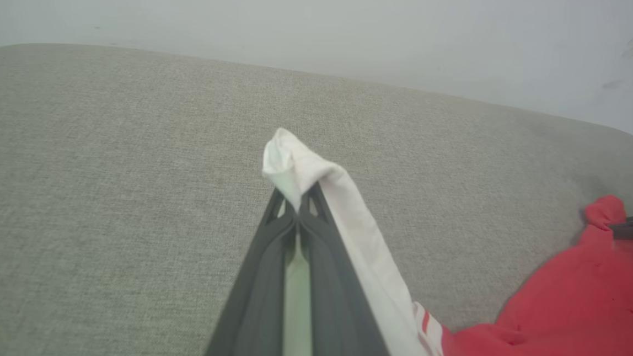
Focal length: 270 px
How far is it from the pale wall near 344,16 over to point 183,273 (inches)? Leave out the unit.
19.5

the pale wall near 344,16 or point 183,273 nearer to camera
point 183,273

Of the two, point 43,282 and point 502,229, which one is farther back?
point 502,229

